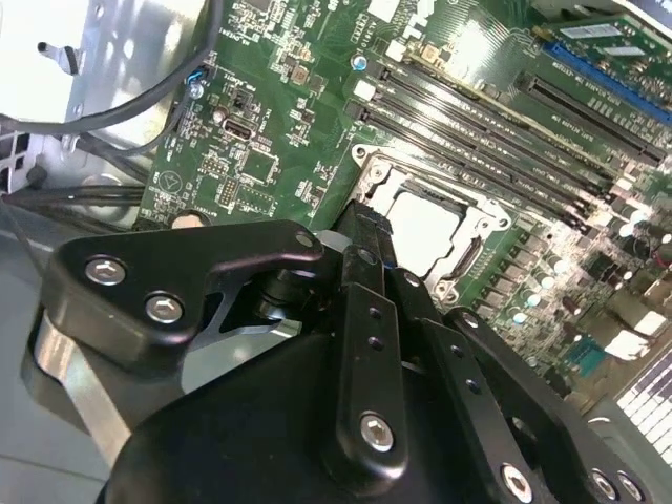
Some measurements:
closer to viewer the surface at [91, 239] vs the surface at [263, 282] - The surface at [91, 239]
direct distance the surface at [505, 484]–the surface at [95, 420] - 2.6 in
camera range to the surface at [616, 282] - 9.9 in
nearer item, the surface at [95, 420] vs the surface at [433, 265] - The surface at [95, 420]
